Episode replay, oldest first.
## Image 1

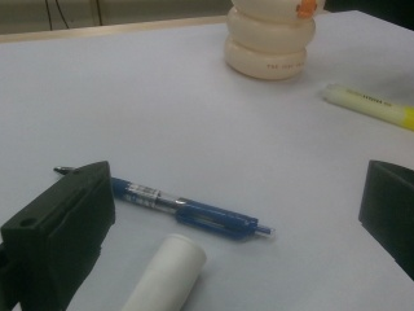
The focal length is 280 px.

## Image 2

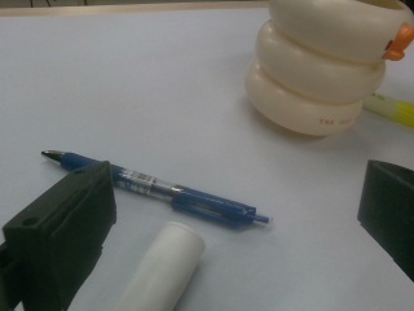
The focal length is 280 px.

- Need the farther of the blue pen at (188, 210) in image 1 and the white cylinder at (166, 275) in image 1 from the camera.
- The blue pen
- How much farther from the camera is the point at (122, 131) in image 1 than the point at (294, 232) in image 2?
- 6.8 cm
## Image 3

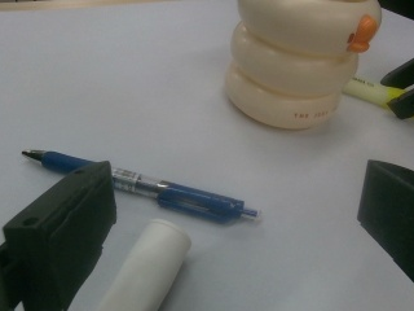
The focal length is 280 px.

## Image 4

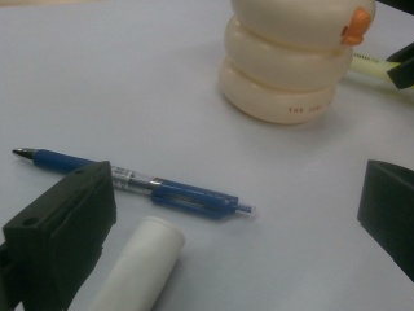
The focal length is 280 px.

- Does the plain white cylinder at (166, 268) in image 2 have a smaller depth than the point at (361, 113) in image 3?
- Yes
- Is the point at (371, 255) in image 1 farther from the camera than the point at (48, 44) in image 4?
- No
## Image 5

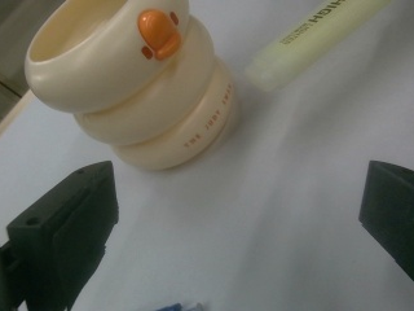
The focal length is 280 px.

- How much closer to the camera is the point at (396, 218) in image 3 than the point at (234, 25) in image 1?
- 23.1 cm
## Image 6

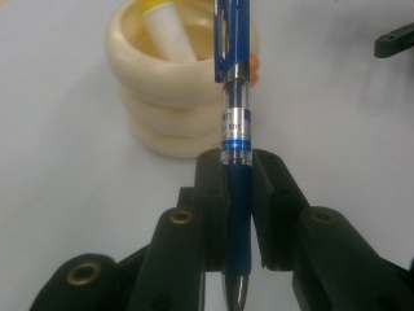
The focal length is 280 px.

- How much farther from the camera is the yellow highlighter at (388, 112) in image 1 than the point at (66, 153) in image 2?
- 10.1 cm
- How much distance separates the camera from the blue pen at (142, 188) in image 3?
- 16.7 cm
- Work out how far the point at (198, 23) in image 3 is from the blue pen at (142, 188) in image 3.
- 28.9 cm
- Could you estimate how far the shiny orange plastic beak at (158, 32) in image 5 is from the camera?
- 12.6 cm
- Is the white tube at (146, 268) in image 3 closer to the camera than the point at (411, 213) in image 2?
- No
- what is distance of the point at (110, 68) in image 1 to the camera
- 32.2 cm
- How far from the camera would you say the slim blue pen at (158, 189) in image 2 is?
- 17.1 cm
